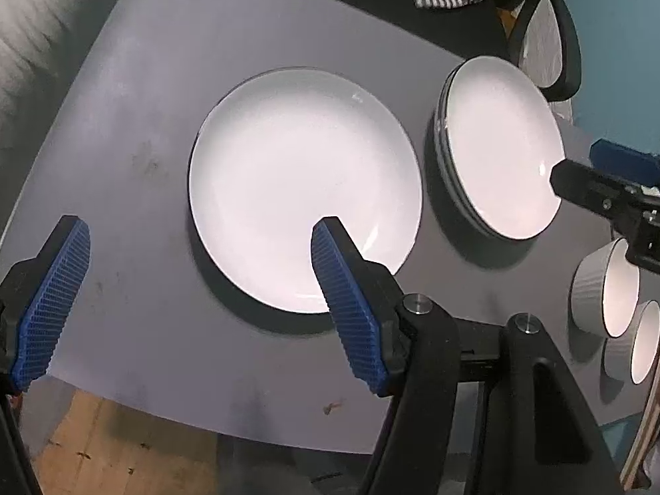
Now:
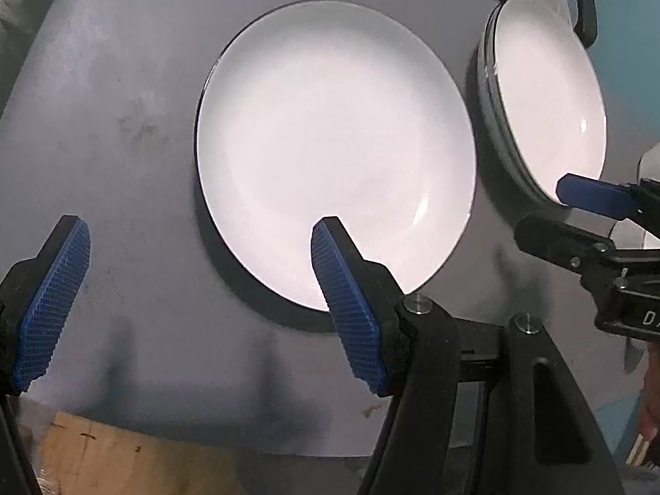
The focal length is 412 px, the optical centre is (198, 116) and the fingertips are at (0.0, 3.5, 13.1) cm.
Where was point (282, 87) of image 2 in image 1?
[263, 135]
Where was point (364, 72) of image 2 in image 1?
[330, 126]
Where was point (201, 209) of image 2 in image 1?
[192, 231]
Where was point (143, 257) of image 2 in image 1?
[146, 268]
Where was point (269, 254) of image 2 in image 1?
[250, 269]
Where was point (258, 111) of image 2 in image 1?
[242, 153]
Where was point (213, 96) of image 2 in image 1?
[204, 141]
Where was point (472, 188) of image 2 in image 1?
[416, 228]
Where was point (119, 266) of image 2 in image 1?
[125, 274]
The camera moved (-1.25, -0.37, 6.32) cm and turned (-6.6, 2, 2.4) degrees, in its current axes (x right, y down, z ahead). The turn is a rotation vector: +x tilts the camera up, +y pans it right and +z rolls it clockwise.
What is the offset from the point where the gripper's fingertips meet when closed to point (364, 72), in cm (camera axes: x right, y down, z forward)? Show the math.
Same point in image 1: (330, 126)
Lens distortion: too large to triangulate
Depth by eye ≈ 23.5 cm
Right of the camera ≈ 10.1 cm
Down from the camera ≈ -2.7 cm
From the fingertips = (right, down, depth) - fingertips = (10.1, -2.7, 23.5) - (0.0, 3.5, 13.1) = (10.1, -6.2, 10.4) cm
Would the fingertips close on that exact spot? no
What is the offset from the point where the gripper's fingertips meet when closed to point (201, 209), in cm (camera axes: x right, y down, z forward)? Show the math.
Same point in image 1: (192, 231)
Lens distortion: too large to triangulate
Depth by eye ≈ 21.5 cm
Right of the camera = (x - centre x) · depth / focal length = (201 - 198) · 21.5 / 412 = 0.2 cm
Down from the camera = (y - centre y) · depth / focal length = (209 - 116) · 21.5 / 412 = 4.9 cm
From the fingertips = (right, down, depth) - fingertips = (0.2, 4.9, 21.5) - (0.0, 3.5, 13.1) = (0.2, 1.4, 8.4) cm
Would the fingertips close on that exact spot? no
